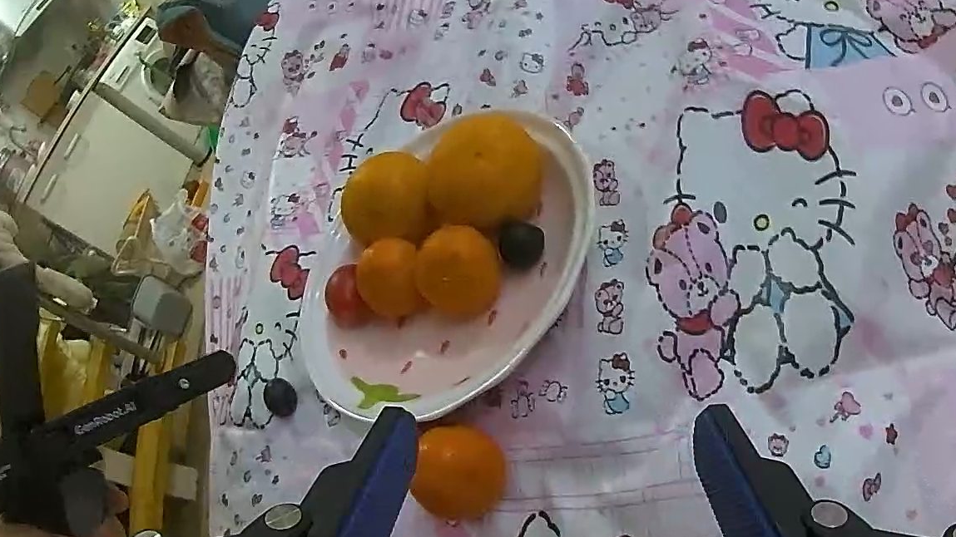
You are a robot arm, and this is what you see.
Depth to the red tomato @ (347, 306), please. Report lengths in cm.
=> Approximately 28.4 centimeters.
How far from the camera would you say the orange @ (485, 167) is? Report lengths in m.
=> I'd estimate 0.248 meters.
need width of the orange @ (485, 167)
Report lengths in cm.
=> Somewhere near 6.1 centimeters.
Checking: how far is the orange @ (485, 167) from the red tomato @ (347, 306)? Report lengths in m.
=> Around 0.118 meters, point to point.
